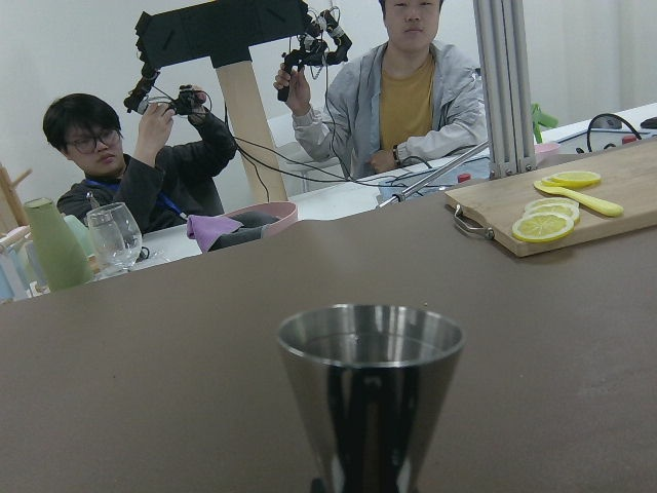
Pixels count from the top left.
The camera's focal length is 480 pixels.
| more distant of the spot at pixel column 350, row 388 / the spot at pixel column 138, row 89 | the spot at pixel column 138, row 89 |
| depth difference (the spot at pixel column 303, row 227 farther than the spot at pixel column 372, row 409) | 608 millimeters |
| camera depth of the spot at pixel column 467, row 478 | 261 millimeters |
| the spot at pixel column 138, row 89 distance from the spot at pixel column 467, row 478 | 1289 millimeters |
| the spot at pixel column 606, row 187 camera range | 579 millimeters |
